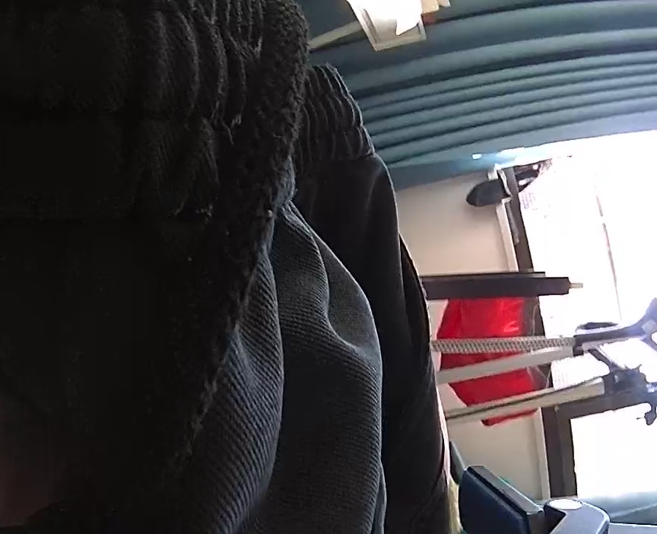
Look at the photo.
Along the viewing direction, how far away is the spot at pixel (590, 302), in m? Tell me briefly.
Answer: I'd say 1.81 meters.
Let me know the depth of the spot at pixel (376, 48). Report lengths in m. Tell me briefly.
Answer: Somewhere near 1.63 meters.
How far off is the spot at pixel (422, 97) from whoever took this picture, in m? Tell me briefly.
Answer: About 1.68 meters from the camera.
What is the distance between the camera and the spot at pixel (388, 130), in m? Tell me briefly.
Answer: Approximately 1.69 meters.
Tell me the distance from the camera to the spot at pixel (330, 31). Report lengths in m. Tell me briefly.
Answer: About 1.65 meters from the camera.
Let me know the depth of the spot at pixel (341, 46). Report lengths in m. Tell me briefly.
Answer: About 1.71 meters.
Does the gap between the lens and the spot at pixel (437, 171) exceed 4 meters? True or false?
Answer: false
